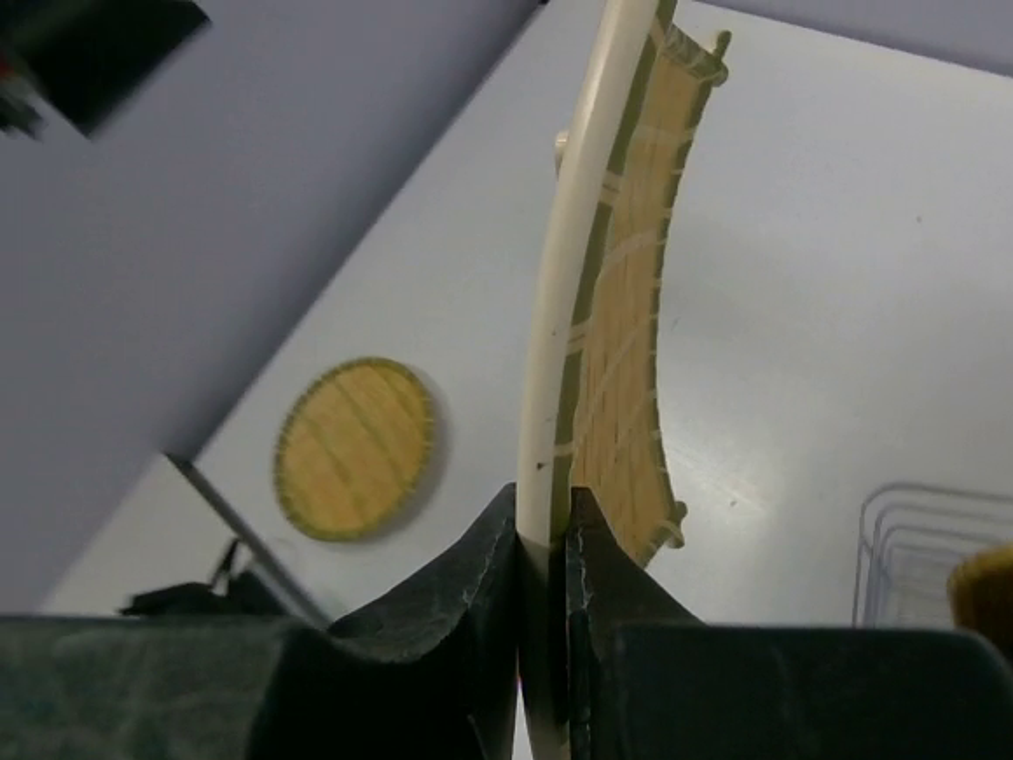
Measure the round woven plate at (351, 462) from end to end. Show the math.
Physical size: about 17.4 cm
Endpoints: (310, 534), (395, 364)
Size in the image = sqrt((395 - 310)^2 + (534 - 364)^2) = 190 px
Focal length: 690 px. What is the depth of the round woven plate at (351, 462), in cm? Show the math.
Distance from the camera = focal length * physical size / size in the image = 690 * 17.4 / 190 = 63.2 cm
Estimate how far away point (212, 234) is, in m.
0.675
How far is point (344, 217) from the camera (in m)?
0.774
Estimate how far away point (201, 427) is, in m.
0.770
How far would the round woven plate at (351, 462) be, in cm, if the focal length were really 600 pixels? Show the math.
Distance from the camera = focal length * physical size / size in the image = 600 * 17.4 / 190 = 54.9 cm
